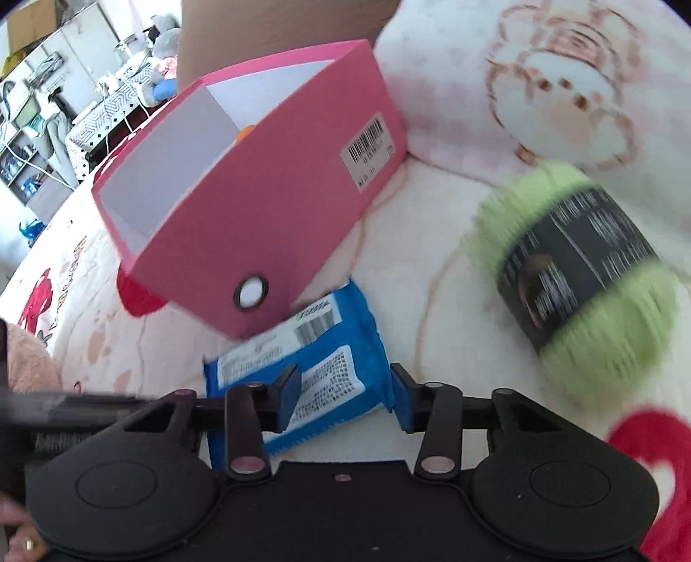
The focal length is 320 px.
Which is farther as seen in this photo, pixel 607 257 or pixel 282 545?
pixel 607 257

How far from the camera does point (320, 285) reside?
0.213 metres

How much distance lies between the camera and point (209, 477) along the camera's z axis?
5.1 centimetres

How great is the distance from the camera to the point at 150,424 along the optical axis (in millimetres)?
73

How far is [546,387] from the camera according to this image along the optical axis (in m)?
0.131

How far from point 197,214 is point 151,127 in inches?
10.95

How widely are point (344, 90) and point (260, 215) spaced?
9.2 cm

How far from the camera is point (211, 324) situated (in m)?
0.177

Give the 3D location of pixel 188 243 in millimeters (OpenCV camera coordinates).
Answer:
(-74, -28, 143)

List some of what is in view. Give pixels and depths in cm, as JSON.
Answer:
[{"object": "pink box", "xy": [276, 207], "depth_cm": 17.2}, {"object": "yarn ball", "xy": [574, 276], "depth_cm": 9.7}]

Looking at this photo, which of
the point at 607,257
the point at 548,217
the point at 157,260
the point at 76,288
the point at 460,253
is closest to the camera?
the point at 607,257

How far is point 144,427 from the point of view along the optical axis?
7.0cm

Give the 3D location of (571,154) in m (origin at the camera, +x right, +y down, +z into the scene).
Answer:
(0.136, -0.086, 0.141)

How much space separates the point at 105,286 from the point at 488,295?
1.410 feet

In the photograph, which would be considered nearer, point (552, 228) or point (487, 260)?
point (552, 228)

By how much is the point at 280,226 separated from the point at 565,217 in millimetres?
145

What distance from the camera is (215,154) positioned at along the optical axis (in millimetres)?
375

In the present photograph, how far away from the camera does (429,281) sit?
184mm
